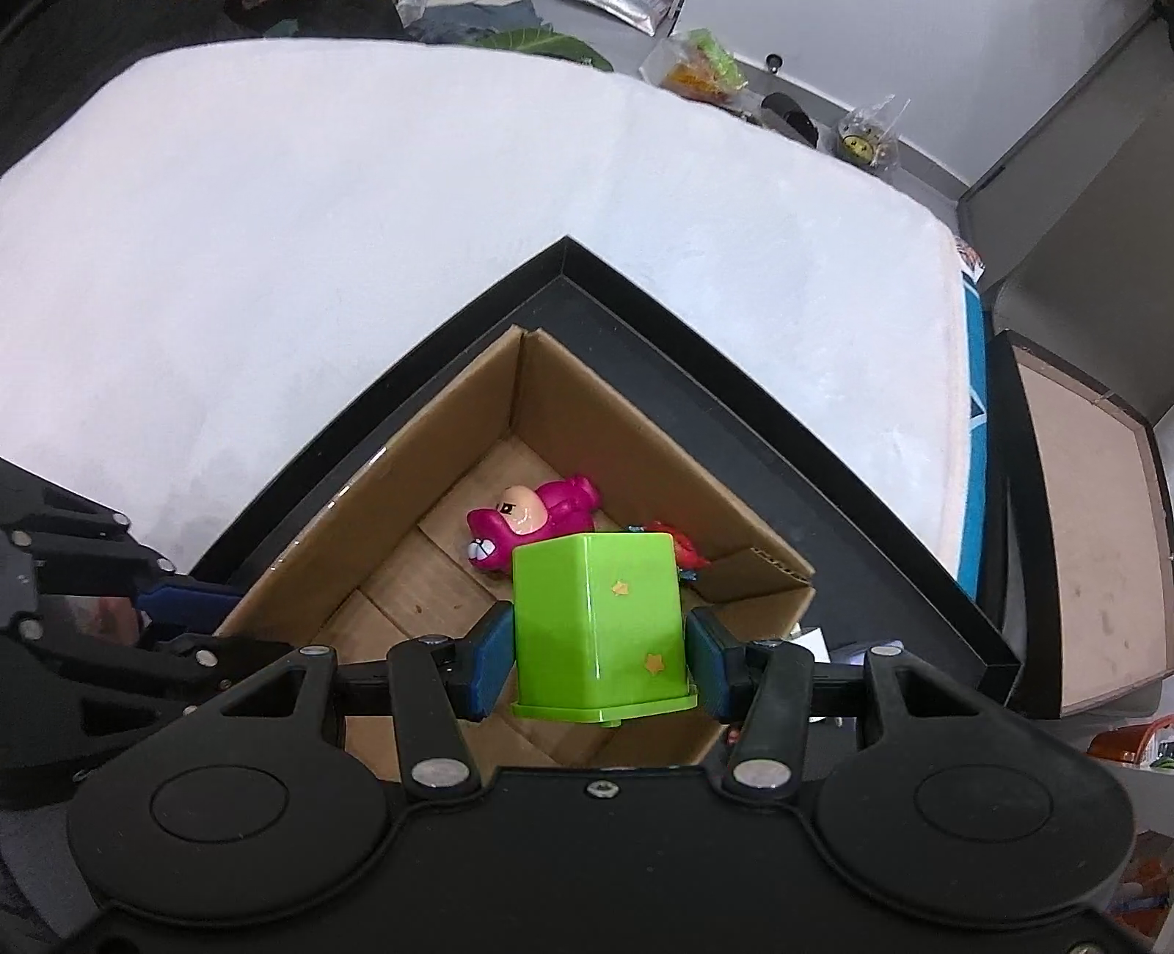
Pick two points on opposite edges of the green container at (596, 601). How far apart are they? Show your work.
Physical size ≈ 4.6 cm
Edge pixels: (604, 533), (604, 724)
Size in the image = 724 − 533 = 191 px
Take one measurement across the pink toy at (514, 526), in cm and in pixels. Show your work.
Physical size ≈ 6.8 cm
Edge pixels: (468, 548), (595, 488)
Size in the image = √((595 − 468)² + (548 − 488)²) = 140 px
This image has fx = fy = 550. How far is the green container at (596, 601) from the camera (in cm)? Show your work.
Depth = focal length × physical size ÷ size in the image = 550 × 4.6 ÷ 191 = 13.2 cm
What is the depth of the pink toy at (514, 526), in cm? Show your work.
Depth = focal length × physical size ÷ size in the image = 550 × 6.8 ÷ 140 = 26.7 cm
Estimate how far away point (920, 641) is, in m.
0.31
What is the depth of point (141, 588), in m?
0.14
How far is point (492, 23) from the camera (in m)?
1.04
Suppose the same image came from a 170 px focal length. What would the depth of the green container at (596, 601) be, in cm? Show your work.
Depth = focal length × physical size ÷ size in the image = 170 × 4.6 ÷ 191 = 4.1 cm
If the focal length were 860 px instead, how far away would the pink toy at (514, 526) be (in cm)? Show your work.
Depth = focal length × physical size ÷ size in the image = 860 × 6.8 ÷ 140 = 41.8 cm
